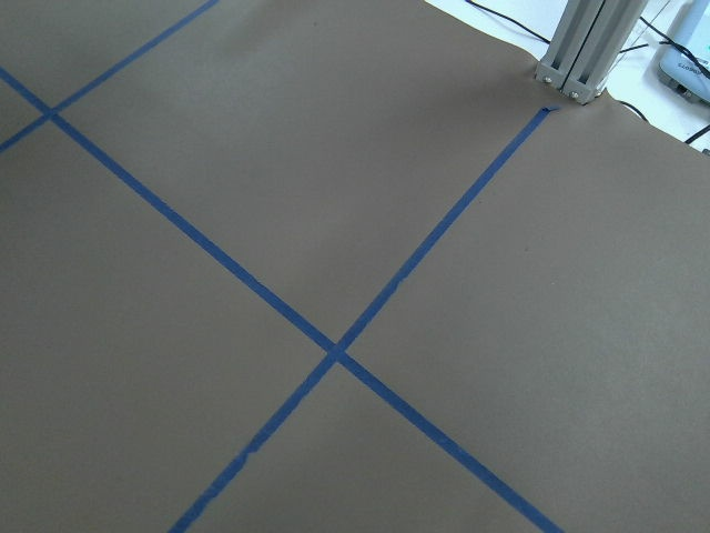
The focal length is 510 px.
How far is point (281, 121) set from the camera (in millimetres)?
538

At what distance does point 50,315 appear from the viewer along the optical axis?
439 mm

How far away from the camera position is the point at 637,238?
0.48m

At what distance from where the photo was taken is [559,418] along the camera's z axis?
0.40m

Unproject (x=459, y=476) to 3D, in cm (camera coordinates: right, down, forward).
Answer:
(7.8, 15.9, 38.4)

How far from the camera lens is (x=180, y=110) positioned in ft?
1.78

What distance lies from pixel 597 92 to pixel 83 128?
21.06 inches

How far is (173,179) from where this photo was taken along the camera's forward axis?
0.50 m

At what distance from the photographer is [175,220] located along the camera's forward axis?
483mm

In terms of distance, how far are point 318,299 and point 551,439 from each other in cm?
21.8

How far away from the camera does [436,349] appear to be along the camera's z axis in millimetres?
428

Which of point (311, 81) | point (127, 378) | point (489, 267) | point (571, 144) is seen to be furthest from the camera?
point (311, 81)

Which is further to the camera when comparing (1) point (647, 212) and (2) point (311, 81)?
(2) point (311, 81)

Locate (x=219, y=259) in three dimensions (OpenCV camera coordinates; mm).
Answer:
(-124, -5, 465)

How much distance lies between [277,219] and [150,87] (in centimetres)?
22.5

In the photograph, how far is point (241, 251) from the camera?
1.538 ft

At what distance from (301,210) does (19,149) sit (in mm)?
298

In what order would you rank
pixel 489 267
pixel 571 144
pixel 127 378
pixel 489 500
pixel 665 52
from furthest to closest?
pixel 665 52
pixel 571 144
pixel 489 267
pixel 127 378
pixel 489 500

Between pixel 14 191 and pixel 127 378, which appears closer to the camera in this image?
pixel 127 378

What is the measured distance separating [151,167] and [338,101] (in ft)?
0.67

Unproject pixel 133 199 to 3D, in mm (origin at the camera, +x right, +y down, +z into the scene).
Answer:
(-214, -63, 493)

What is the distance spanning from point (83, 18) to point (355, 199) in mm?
413

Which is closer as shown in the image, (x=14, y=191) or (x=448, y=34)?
(x=14, y=191)
